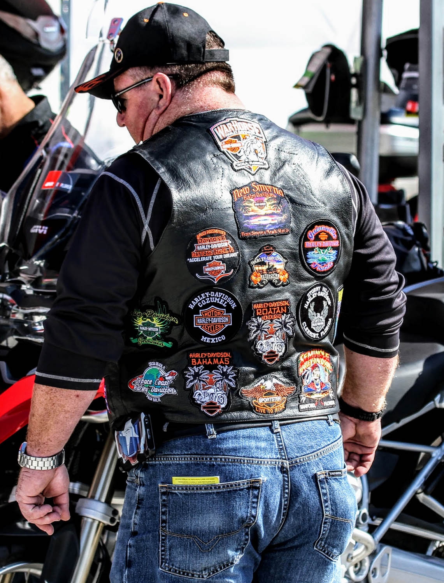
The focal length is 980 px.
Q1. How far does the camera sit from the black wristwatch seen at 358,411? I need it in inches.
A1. Around 73.1 inches.

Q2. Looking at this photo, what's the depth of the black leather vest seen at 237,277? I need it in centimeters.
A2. It's roughly 154.2 centimeters from the lens.

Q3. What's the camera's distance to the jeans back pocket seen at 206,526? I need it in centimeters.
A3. I'd say 150.6 centimeters.

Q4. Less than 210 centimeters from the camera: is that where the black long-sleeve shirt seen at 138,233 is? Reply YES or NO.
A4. YES

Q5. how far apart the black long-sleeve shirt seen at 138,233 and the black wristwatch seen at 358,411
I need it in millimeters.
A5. I get 617 millimeters.

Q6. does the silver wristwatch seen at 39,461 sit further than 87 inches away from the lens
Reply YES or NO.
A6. NO

